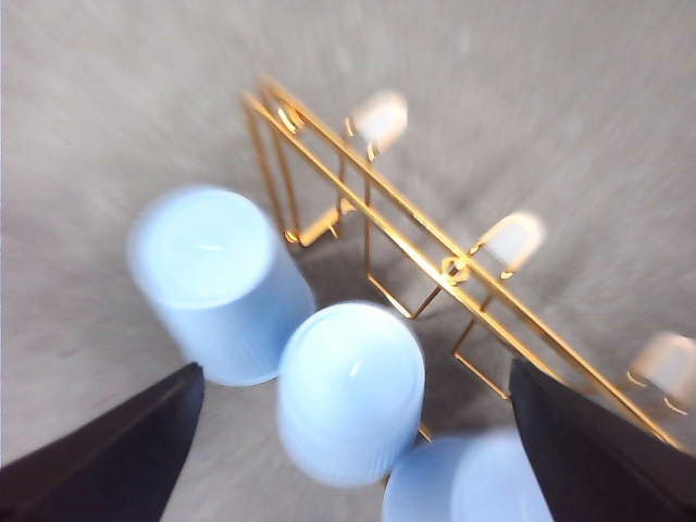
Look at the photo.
Query: Does the gap between the lens and the spot at pixel (276, 274) exceed 16 inches? (Y/N)
Result: N.
Query: In three-dimensional space, how far apart are the spot at pixel (151, 469) and the spot at pixel (243, 328) (inches)? No need to be exact. Just the number.
Result: 5
Query: What is the distance between the camera and the spot at pixel (514, 112) (inches)? No need to be exact. Just the number.
Result: 16
